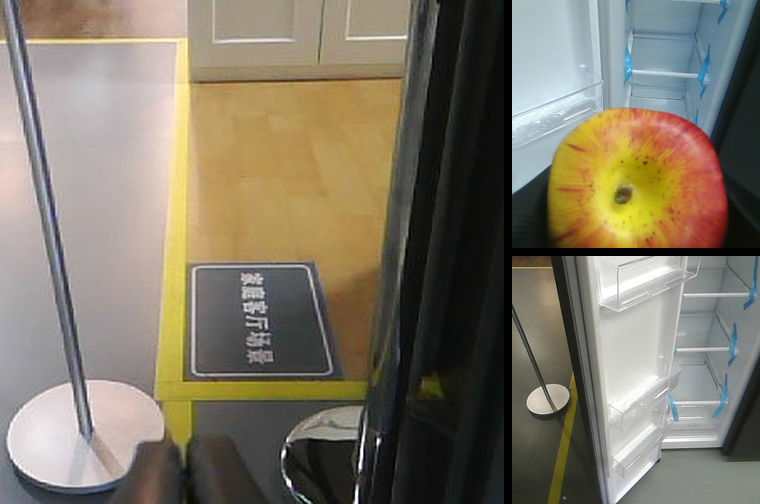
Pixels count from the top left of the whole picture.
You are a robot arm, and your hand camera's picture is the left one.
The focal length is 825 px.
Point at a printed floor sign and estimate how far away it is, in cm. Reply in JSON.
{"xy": [253, 321], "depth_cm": 177.3}
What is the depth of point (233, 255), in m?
2.03
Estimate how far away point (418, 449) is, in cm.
137.9
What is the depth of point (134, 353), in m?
1.69
